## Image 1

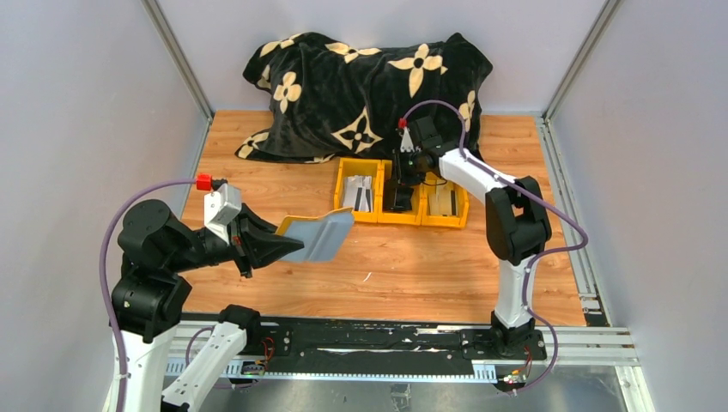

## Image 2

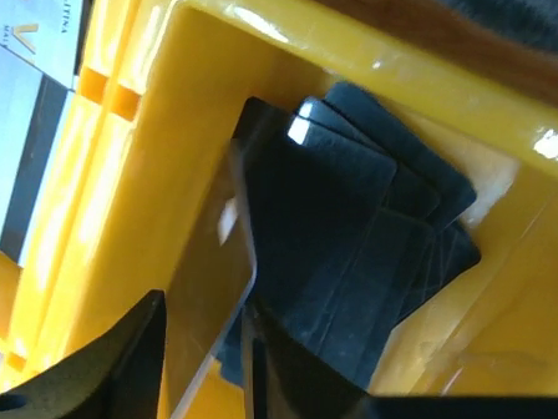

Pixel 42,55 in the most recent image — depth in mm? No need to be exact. About 192 mm.
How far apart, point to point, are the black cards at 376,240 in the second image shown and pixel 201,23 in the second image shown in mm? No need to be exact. Close to 95 mm.
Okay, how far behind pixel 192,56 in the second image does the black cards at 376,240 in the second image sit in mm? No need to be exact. My estimate is 58 mm.
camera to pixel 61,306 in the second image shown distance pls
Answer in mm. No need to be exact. 140 mm.
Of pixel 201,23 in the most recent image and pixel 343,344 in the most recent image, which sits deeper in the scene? Looks like pixel 343,344 in the most recent image.
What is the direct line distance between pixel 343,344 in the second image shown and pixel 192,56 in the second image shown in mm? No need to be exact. They're about 116 mm apart.
